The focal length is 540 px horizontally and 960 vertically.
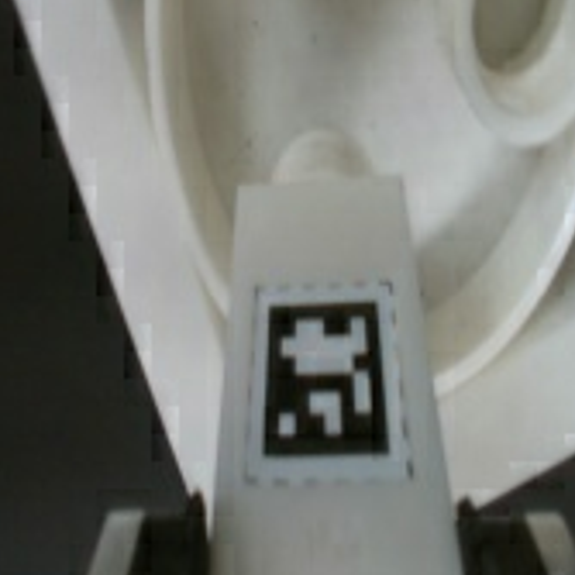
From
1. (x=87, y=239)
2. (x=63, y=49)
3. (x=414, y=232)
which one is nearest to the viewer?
(x=63, y=49)

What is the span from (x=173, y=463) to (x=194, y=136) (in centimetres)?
7.1

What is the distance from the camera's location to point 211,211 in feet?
0.471

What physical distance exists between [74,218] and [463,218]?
0.378ft

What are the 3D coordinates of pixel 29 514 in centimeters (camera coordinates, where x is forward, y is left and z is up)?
(19.7, 9.2, -4.5)

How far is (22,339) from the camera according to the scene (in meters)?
0.181

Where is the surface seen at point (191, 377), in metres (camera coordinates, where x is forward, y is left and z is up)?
(0.143, 0.025, -0.013)

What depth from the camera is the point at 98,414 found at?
0.604ft

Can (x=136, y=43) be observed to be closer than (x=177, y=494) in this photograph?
Yes

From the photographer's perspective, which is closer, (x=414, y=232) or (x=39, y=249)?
(x=414, y=232)

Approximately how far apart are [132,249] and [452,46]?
8.1 centimetres

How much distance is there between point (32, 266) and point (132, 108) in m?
0.067

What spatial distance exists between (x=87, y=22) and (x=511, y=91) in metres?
0.097

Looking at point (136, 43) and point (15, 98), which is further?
point (15, 98)

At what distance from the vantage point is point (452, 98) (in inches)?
5.46

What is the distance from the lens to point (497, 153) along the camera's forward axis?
14.0cm

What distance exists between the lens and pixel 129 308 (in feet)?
0.459

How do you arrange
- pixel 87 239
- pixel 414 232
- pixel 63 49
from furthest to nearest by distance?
pixel 87 239, pixel 414 232, pixel 63 49

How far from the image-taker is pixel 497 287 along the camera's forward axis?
135 mm

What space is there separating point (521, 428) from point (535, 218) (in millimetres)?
29

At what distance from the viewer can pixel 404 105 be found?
14.0 cm

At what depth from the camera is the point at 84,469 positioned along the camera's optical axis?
0.622 feet

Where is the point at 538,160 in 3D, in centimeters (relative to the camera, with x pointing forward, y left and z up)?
(13.7, -6.4, 1.8)
